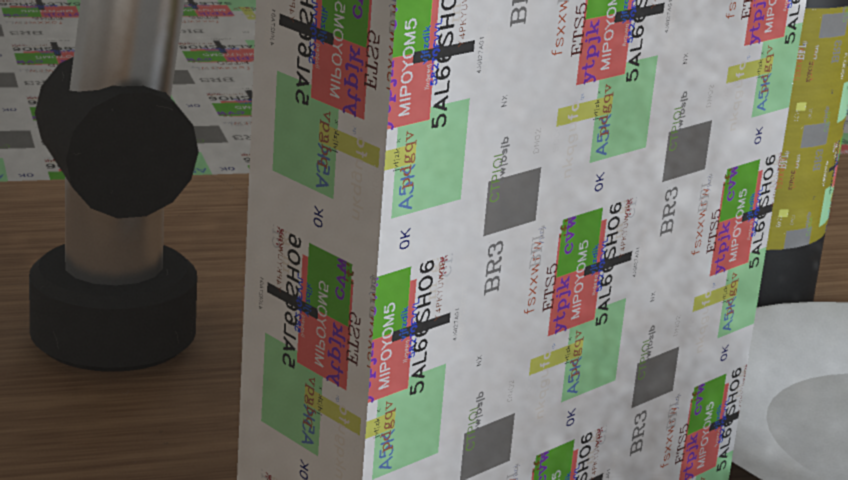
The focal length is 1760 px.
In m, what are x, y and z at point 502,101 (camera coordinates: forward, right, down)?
(0.504, 0.023, -0.040)

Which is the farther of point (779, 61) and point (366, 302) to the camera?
point (779, 61)

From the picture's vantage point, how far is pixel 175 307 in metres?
0.74

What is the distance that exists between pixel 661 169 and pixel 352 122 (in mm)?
130

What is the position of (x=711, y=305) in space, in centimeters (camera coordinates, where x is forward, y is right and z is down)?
(61.9, 10.1, 2.3)

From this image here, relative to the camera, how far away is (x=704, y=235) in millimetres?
601

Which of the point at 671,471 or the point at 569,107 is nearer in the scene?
the point at 569,107

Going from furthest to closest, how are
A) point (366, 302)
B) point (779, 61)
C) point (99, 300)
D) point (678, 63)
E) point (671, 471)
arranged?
1. point (99, 300)
2. point (671, 471)
3. point (779, 61)
4. point (678, 63)
5. point (366, 302)

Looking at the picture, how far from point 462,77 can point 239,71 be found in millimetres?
3376

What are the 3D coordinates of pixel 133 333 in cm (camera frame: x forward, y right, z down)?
(73.1, -12.1, 3.9)

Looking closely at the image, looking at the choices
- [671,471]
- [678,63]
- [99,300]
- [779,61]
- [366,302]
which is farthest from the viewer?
[99,300]

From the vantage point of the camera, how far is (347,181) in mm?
492

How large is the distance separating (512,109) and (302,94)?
2.40 inches

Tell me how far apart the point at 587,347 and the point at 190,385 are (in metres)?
0.22

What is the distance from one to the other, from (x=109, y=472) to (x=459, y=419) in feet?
0.60

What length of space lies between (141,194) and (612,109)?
24.6 centimetres

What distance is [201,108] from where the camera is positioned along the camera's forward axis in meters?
3.57

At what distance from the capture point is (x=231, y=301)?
2.667 ft

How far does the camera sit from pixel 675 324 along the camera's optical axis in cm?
60.7

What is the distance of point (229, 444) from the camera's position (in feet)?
2.26

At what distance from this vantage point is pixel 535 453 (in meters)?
0.57

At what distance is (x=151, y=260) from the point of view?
0.74m

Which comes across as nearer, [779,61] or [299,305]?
[299,305]
